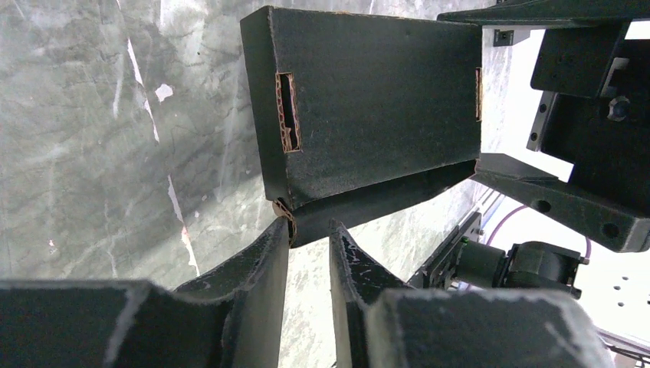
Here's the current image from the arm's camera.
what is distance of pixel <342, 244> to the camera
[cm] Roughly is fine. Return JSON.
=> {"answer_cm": 11}
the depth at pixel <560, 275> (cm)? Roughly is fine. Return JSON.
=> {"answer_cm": 40}
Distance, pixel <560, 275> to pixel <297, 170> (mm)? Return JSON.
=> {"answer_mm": 413}
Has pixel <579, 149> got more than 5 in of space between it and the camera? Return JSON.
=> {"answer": true}
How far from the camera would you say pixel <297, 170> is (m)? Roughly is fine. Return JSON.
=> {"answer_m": 0.14}
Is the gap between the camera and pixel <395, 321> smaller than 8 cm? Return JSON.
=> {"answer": true}
